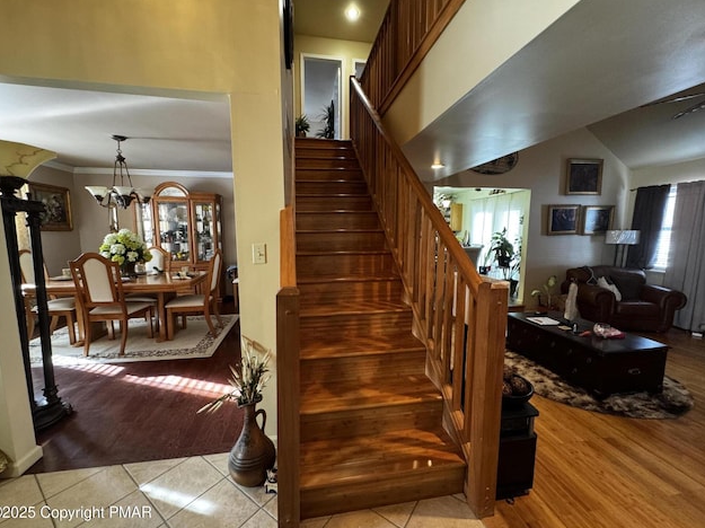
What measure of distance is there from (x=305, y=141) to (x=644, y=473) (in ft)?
13.7

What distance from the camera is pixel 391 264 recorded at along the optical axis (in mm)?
2628

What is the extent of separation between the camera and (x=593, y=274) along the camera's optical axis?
4.93m

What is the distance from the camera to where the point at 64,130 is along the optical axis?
3.29 metres

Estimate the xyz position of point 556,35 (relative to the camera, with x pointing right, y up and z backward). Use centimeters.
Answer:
(76, 86, -121)

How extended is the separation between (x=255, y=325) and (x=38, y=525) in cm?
126

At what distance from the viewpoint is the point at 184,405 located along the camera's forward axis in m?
2.40

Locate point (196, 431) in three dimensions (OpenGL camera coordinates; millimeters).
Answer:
(-1031, -1108, -2087)

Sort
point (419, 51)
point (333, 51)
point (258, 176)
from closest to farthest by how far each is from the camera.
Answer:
point (258, 176) < point (419, 51) < point (333, 51)

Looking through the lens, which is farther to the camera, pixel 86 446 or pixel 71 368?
pixel 71 368

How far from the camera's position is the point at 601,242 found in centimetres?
557

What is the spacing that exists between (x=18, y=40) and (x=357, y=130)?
3024mm

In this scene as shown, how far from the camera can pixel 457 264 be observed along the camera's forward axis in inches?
63.5

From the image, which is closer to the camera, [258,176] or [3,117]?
[258,176]

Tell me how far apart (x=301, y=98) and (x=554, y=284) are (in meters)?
5.23

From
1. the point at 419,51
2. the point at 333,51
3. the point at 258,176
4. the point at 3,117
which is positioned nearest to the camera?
the point at 258,176

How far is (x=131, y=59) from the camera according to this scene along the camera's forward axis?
1.69 meters

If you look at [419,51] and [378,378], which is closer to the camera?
[378,378]

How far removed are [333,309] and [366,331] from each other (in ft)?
0.88

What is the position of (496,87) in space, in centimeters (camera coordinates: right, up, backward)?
(73, 90, -163)

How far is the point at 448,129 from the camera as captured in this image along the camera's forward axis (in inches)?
90.1

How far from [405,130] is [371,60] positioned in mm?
1889

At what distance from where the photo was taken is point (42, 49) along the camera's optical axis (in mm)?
1615
